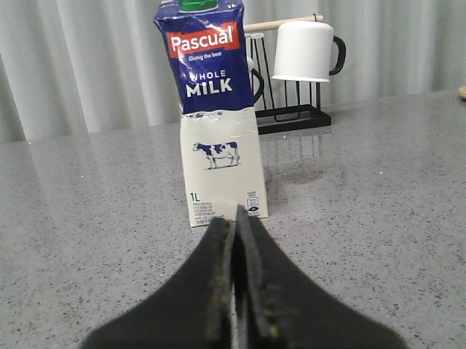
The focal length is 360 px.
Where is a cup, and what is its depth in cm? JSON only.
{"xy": [303, 52], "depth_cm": 54.6}
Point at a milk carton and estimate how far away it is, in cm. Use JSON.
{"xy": [202, 33], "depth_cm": 27.7}
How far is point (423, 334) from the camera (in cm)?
20.0
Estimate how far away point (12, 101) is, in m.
0.758
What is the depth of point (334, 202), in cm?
35.4
